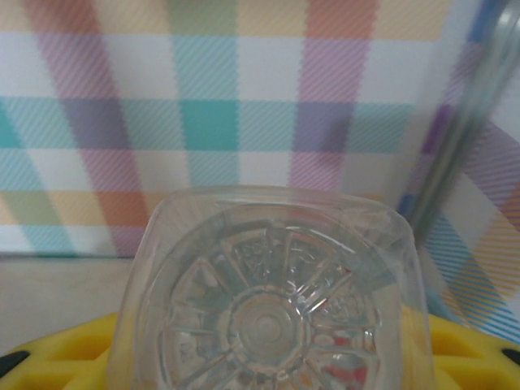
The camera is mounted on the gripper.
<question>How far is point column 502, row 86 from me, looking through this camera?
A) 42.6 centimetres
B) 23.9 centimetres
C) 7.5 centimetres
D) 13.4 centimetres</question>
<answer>A</answer>
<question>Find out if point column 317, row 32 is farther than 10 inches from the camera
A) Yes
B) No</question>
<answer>A</answer>
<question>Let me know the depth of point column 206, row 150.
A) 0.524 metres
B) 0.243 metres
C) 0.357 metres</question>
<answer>A</answer>
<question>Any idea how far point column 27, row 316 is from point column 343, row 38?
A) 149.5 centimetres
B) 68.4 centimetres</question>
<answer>B</answer>
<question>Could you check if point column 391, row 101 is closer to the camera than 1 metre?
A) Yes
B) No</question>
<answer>A</answer>
